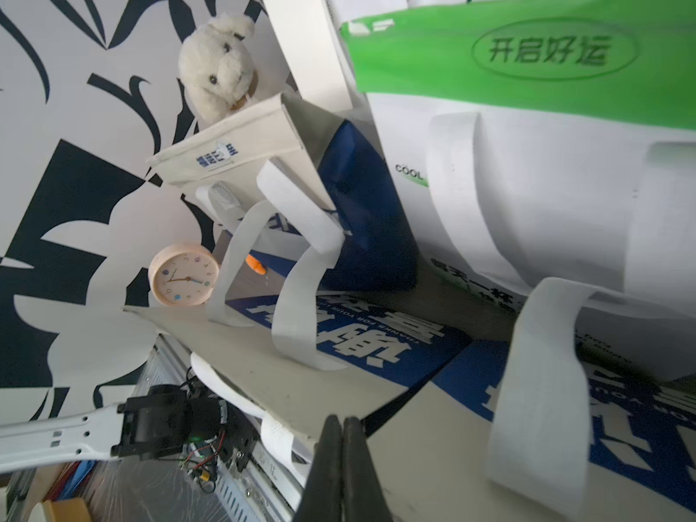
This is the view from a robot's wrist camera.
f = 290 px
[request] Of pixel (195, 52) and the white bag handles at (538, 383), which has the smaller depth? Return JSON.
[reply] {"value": "white bag handles at (538, 383)"}
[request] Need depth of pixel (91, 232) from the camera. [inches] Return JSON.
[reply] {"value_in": 22.3}
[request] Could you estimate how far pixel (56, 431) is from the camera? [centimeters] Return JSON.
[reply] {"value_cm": 35.7}
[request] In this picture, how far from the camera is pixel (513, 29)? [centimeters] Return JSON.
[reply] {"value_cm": 10.0}
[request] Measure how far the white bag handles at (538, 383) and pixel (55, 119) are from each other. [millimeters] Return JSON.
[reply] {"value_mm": 726}
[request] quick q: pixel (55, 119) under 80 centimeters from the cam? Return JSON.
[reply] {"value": true}
